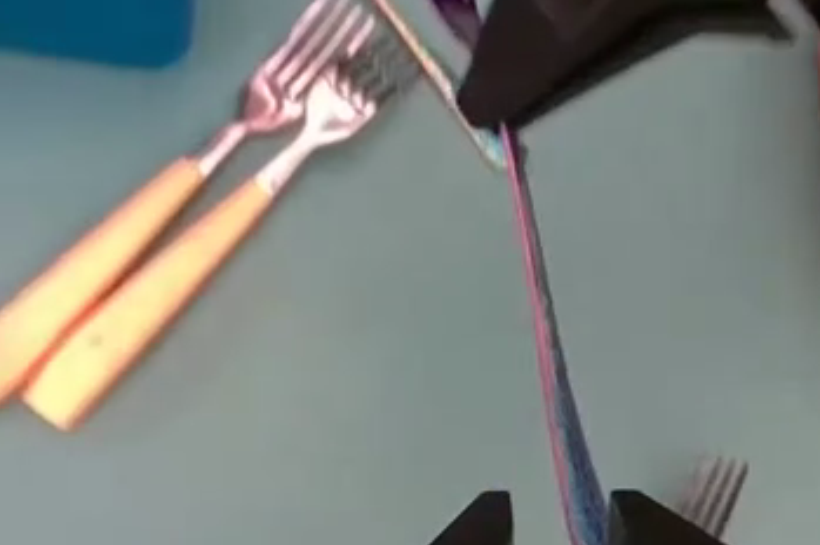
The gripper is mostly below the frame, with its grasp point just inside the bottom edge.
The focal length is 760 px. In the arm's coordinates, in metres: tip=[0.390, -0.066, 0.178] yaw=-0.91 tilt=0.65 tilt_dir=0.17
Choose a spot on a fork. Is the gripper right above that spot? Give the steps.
Fork: at (95, 355)
Spot straight below the gripper: (349, 541)
Gap right in the picture ≈ -0.088 m
Gap up in the picture ≈ 0.060 m
Picture right, in the arm's axes = (cos(yaw), sin(yaw)) = (cos(-0.91), sin(-0.91)) = (0.614, -0.790)
Picture up, in the arm's axes = (-sin(yaw), cos(yaw)) = (0.790, 0.614)
Move = gap right * picture right + gap up * picture up = -0.088 * (0.614, -0.790) + 0.060 * (0.790, 0.614) = (-0.007, 0.106) m
New position = tip + move = (0.390, -0.066) + (-0.007, 0.106) = (0.383, 0.040) m
Distance to move = sqrt((-0.007)^2 + 0.106^2) = 0.106 m
Lined up (within 0.02 m)? 0.106 >= 0.02, so no
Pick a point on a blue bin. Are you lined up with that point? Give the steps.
Blue bin: at (95, 8)
Spot straight below the gripper: (349, 541)
Gap right in the picture ≈ -0.096 m
Gap up in the picture ≈ 0.172 m
Picture right, in the arm's axes = (cos(yaw), sin(yaw)) = (cos(-0.91), sin(-0.91)) = (0.614, -0.790)
Picture up, in the arm's axes = (-sin(yaw), cos(yaw)) = (0.790, 0.614)
Move = gap right * picture right + gap up * picture up = -0.096 * (0.614, -0.790) + 0.172 * (0.790, 0.614) = (0.077, 0.181) m
New position = tip + move = (0.390, -0.066) + (0.077, 0.181) = (0.467, 0.115) m
Distance to move = sqrt(0.077^2 + 0.181^2) = 0.197 m
Lined up (within 0.02 m)? 0.197 >= 0.02, so no
